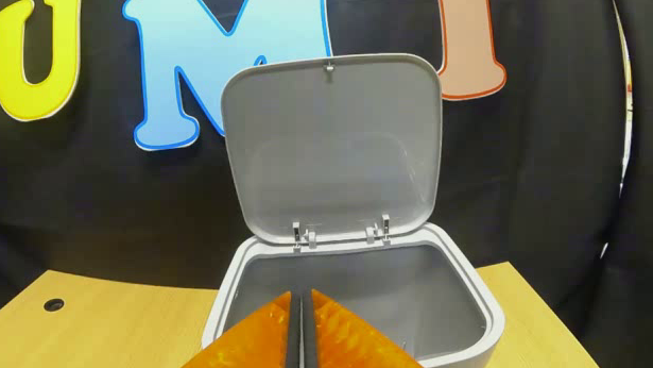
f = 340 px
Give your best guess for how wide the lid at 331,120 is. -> Width-wise, the lid at 331,120 comes in at 8in.
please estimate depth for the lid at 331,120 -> The camera is separated from the lid at 331,120 by 12in.
